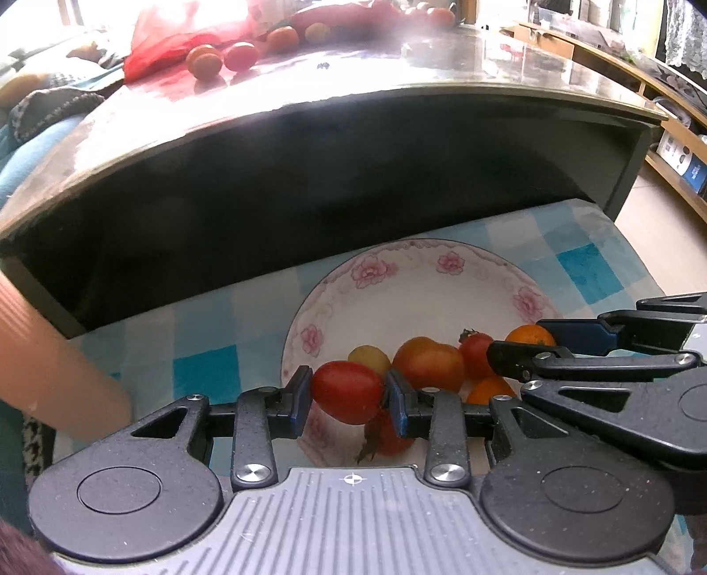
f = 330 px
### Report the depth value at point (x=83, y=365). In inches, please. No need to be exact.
6

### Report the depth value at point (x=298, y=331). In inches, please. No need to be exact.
8

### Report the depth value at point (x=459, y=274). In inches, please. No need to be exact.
9

